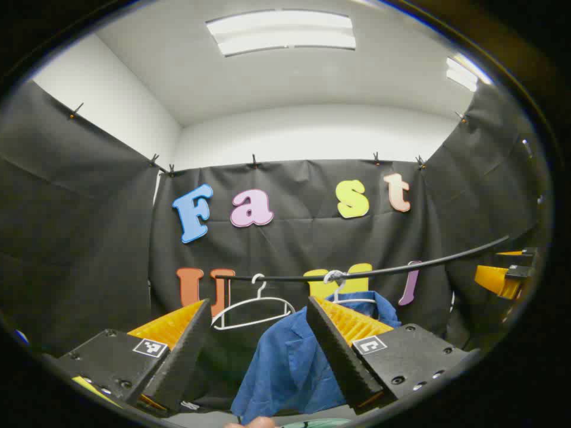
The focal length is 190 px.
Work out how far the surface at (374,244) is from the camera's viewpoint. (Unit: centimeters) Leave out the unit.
85.4
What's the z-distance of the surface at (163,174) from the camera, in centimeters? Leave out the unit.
99.2
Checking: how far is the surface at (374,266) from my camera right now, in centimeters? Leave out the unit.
80.5
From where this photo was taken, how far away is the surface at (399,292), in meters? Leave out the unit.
0.745
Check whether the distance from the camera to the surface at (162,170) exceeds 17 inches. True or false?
True.
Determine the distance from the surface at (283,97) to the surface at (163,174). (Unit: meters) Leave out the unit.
1.881
